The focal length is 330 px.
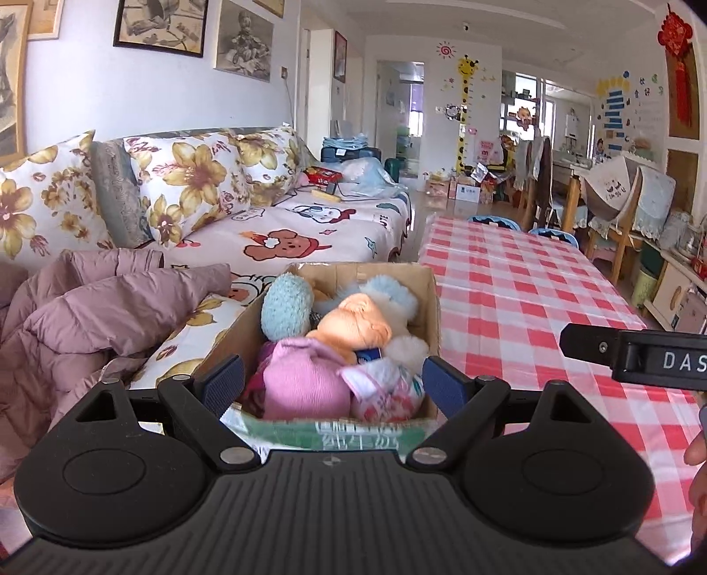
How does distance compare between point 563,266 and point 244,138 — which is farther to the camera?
point 244,138

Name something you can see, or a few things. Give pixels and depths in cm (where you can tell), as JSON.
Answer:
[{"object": "mauve padded jacket", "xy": [89, 319], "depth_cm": 35.5}, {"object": "sofa", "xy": [287, 230], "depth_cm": 116.9}, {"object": "blue plush", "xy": [285, 310], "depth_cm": 34.0}, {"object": "patterned cloth", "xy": [389, 392], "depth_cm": 25.1}, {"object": "cardboard milk box", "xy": [431, 305]}, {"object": "orange plush", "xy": [354, 325], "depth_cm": 32.4}]

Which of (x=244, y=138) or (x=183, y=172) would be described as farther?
(x=244, y=138)

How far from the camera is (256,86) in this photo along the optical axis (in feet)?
5.398

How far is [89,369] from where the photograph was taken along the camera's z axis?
33.2 centimetres

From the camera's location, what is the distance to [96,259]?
1.577 ft

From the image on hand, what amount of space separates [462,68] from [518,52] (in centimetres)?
89.4

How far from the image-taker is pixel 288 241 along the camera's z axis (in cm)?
107.9

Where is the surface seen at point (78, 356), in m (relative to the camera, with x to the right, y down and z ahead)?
(-0.344, 0.102, 0.331)

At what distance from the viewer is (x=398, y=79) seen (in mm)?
4298

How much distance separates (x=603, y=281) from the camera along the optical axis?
0.670 metres

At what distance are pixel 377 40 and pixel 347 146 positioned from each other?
280.2 centimetres

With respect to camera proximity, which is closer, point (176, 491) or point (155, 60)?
point (176, 491)

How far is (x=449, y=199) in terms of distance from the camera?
12.951 ft

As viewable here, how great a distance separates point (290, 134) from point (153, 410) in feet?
5.580

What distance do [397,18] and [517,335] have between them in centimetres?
382.2

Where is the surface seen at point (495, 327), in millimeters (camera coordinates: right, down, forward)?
(257, 77, 480)

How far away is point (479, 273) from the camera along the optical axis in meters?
0.681
